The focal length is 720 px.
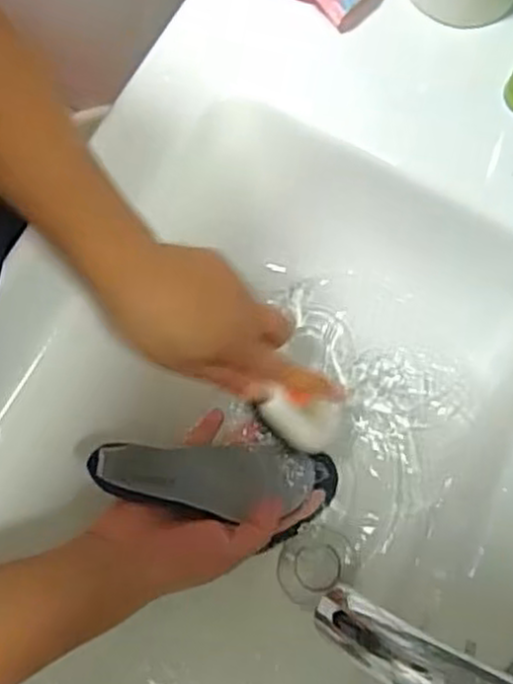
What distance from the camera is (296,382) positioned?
501 mm

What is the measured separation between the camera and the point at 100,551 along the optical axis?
45.6 cm

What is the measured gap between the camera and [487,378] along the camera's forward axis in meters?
0.54

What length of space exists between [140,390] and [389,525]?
0.21 meters

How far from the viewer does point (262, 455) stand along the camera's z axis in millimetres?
543

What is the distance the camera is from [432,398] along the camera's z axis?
0.56 metres

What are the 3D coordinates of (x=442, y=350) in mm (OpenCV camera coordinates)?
(148, 6, 554)

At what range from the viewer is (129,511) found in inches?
18.91

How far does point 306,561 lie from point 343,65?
382 mm

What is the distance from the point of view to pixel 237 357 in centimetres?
48.5

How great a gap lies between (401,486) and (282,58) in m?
0.34

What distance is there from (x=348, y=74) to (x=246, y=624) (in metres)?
0.42

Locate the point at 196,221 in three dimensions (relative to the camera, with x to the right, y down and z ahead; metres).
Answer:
(-0.045, -0.097, 0.565)

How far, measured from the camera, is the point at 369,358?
0.58 metres

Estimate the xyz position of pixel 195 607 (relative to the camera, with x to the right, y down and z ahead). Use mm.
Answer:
(-43, 197, 563)

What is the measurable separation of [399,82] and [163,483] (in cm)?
34.3

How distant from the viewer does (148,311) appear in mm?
438
